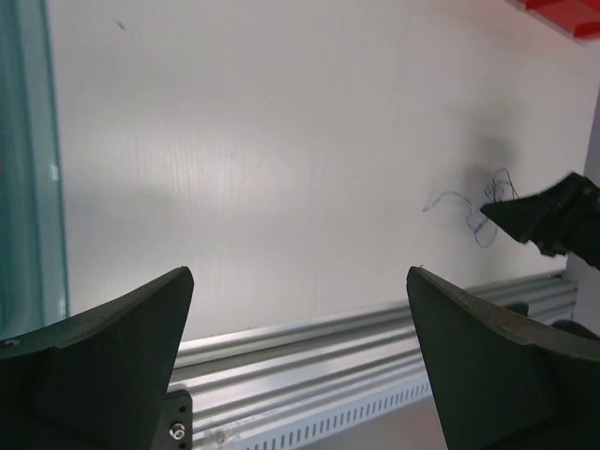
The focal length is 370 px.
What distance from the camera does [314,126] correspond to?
383mm

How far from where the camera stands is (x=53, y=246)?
0.706ft

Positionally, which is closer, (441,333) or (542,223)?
(441,333)

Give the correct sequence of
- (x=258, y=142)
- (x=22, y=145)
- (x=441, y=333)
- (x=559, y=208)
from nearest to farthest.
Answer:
(x=441, y=333) → (x=22, y=145) → (x=258, y=142) → (x=559, y=208)

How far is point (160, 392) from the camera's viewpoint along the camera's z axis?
11.7cm

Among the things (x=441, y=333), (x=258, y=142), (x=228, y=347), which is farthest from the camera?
(x=228, y=347)

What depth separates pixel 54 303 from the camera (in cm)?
22.1

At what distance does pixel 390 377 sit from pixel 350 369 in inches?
3.22

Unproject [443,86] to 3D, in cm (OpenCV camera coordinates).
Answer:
(18.2, -18.5, 46.9)

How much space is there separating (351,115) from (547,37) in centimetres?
40.4

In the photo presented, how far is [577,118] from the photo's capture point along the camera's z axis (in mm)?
654

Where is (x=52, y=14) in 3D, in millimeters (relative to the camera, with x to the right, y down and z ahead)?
(-178, -154, 259)

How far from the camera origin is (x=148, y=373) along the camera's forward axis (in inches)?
4.24

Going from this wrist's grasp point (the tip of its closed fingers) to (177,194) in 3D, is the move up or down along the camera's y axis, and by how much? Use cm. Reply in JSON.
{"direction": "up", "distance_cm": 4.9}

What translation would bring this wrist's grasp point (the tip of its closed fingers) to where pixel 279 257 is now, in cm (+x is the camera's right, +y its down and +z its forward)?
(-2.2, 1.1, 24.2)

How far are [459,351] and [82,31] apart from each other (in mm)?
322

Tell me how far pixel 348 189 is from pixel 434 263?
0.195 meters

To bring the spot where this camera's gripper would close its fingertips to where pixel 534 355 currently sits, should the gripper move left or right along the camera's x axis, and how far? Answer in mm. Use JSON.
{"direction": "right", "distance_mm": 45}

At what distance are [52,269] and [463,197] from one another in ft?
1.638

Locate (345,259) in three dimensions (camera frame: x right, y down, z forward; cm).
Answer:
(5.1, 3.4, 43.8)

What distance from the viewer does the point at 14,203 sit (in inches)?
10.44

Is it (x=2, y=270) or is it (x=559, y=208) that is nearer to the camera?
(x=2, y=270)

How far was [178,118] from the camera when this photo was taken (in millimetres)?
314

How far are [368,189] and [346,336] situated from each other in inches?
7.24

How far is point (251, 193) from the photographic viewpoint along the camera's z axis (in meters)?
0.361

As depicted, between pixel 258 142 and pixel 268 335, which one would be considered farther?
pixel 268 335

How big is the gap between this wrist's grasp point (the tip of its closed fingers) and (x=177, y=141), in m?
0.220
